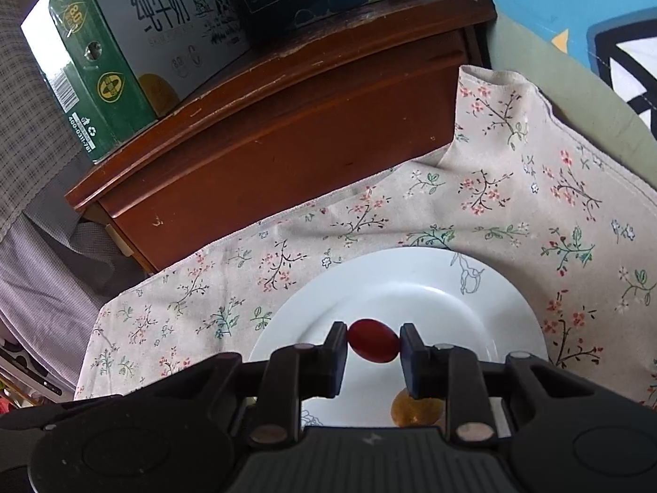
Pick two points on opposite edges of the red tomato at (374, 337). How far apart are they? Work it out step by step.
Real size ≈ 1.6 cm
Endpoints: (364, 358), (382, 323)
Apparent size = sqrt((382 - 364)^2 + (358 - 323)^2) = 39 px
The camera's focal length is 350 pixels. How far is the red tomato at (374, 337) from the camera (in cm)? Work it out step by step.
Distance from the camera = focal length * real size / apparent size = 350 * 1.6 / 39 = 14.4 cm
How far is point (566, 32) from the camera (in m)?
0.153
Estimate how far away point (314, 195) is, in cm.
36.4
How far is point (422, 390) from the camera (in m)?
0.097
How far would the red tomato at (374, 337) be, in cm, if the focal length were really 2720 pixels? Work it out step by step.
Distance from the camera = focal length * real size / apparent size = 2720 * 1.6 / 39 = 111.6 cm
